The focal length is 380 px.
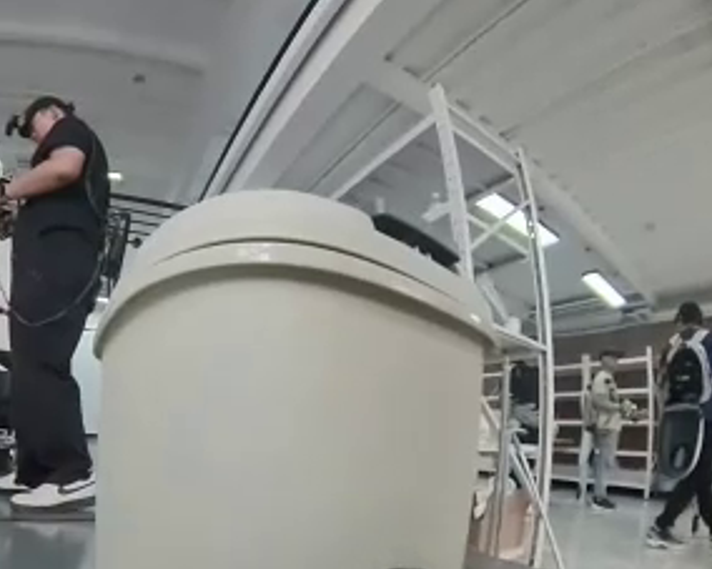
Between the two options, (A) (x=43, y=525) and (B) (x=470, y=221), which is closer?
(A) (x=43, y=525)

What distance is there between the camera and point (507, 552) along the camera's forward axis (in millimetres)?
1302

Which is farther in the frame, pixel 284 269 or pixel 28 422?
pixel 28 422

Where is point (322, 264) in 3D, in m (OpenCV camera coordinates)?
(-0.012, -0.007, 0.139)

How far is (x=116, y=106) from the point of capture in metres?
5.69

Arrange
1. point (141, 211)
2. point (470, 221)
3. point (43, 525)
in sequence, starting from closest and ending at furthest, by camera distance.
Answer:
point (43, 525), point (470, 221), point (141, 211)

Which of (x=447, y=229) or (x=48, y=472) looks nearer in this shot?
(x=48, y=472)

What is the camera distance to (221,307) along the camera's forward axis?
5.26 inches

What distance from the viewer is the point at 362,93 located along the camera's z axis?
2811 millimetres

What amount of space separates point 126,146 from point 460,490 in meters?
8.10

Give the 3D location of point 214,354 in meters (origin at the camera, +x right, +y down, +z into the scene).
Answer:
(-0.050, 0.024, 0.129)

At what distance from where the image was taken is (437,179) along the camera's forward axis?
2.03 meters

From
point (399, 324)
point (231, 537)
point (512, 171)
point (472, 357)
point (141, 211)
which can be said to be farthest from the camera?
point (141, 211)

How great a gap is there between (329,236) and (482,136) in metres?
1.92

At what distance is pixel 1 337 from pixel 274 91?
306.8cm

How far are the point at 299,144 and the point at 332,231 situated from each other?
2.95m

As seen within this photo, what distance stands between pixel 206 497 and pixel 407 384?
0.302 ft

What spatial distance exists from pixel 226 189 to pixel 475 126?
2.59 m

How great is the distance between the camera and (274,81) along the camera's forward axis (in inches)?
106.64

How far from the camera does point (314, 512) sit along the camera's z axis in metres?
0.12

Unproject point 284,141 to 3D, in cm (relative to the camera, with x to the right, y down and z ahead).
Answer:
(-46.7, -105.2, 283.6)

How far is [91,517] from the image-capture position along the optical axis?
80.0cm

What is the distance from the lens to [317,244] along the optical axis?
0.472 feet
